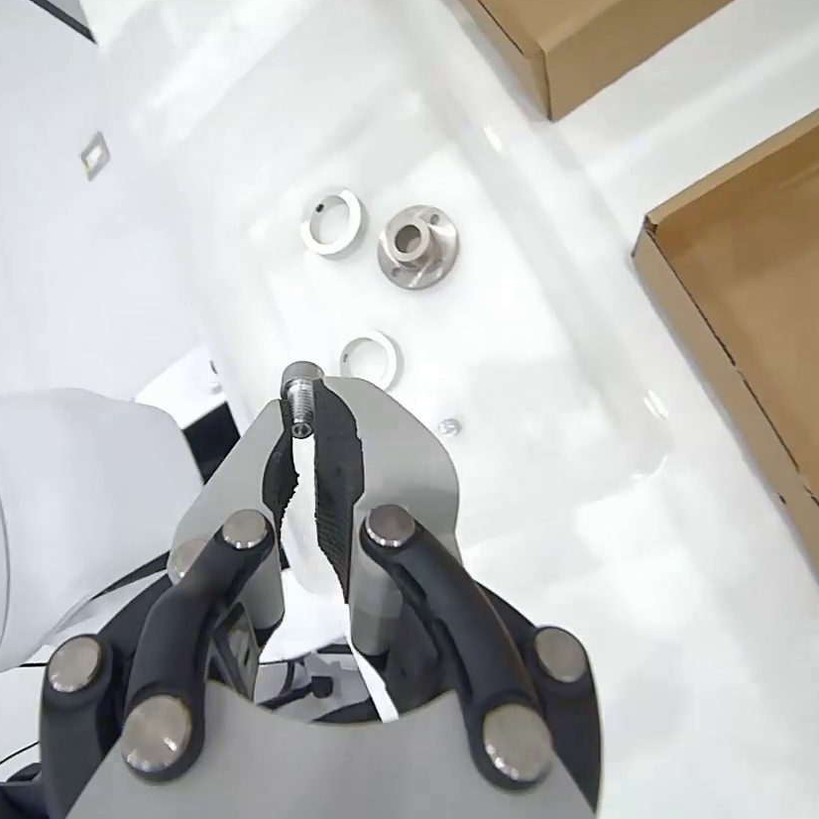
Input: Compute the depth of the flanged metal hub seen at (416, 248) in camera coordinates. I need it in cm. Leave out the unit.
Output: 30.5
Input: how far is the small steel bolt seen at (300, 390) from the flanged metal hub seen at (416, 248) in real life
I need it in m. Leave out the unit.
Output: 0.212
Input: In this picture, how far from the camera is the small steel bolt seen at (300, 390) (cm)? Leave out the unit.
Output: 12.9
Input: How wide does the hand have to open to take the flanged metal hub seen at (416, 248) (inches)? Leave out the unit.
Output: 2.3
